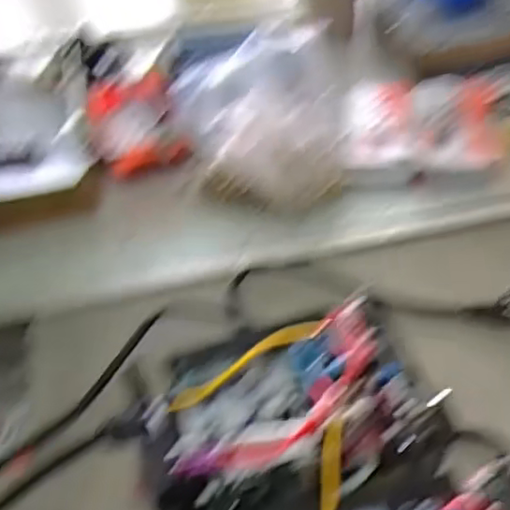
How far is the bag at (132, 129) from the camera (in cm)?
79.6
